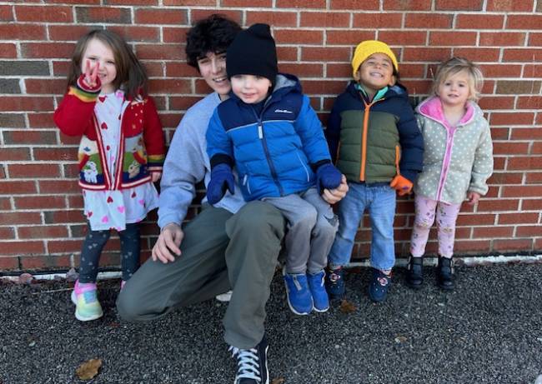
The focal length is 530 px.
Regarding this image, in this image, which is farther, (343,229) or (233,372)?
(343,229)

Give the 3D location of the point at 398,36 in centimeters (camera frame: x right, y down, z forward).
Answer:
(76, -94, 321)

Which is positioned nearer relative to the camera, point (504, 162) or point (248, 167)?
point (248, 167)

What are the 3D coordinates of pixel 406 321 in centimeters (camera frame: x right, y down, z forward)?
(78, 75, 306)

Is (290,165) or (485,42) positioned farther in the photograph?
(485,42)

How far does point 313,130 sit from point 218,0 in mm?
935

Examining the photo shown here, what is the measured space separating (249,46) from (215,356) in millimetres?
1595

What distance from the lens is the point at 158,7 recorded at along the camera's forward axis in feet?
9.85

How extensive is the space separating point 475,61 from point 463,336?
1.66 metres

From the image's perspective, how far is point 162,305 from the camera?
8.89ft

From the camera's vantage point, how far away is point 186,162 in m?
3.05

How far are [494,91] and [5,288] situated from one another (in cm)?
333

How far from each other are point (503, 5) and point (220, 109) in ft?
6.04

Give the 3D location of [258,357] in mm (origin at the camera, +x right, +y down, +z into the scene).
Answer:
(-63, 811, 2605)

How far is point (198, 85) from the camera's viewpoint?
10.5 feet

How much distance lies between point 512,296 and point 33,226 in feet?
9.93

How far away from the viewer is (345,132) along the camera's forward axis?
3098 mm

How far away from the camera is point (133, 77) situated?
2.98 metres

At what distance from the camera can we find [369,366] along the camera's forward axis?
2723mm

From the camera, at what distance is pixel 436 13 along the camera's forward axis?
10.5 ft

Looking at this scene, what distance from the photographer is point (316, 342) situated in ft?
9.46
